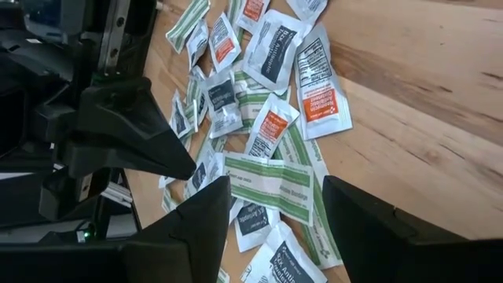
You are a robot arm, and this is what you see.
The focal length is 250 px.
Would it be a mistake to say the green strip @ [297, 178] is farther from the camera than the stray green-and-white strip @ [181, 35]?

yes

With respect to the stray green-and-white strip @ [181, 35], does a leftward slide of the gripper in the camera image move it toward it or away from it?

toward it

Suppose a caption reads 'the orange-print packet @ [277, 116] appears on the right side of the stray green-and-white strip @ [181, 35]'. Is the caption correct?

yes

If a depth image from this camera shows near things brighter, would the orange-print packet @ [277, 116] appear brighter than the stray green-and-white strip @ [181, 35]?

yes

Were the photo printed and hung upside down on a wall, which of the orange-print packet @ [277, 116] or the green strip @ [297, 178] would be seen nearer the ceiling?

the green strip

